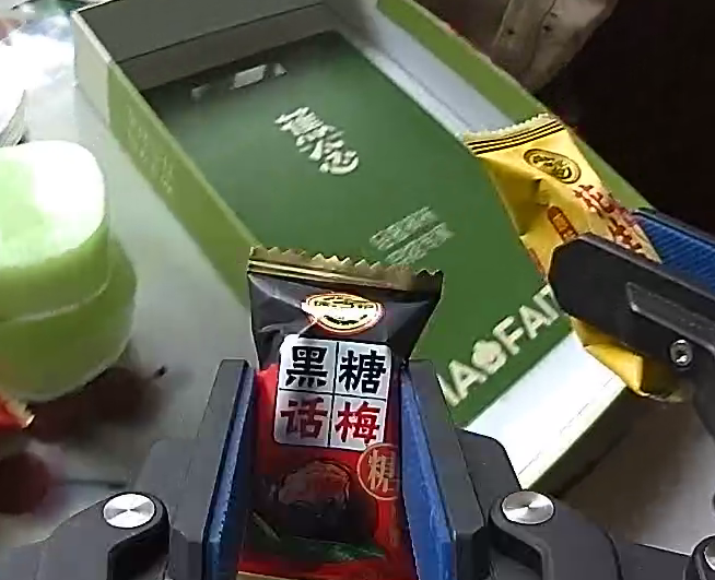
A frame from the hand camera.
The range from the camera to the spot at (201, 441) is 0.10 m.
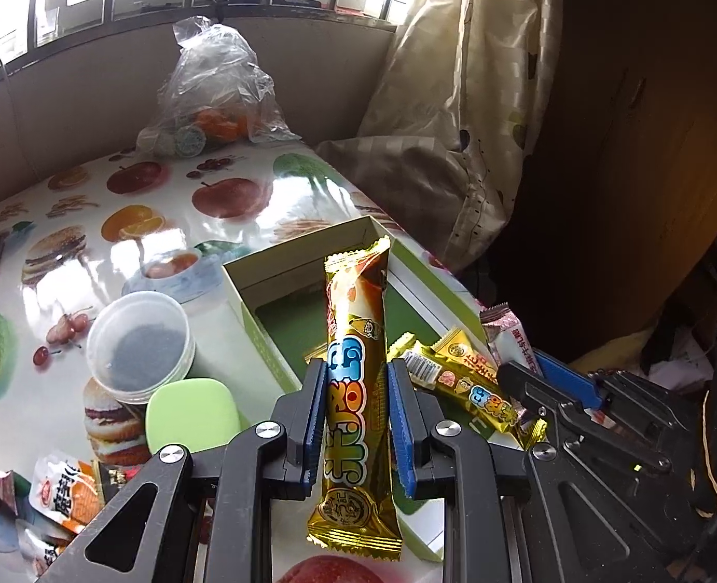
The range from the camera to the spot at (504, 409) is 0.19 m.
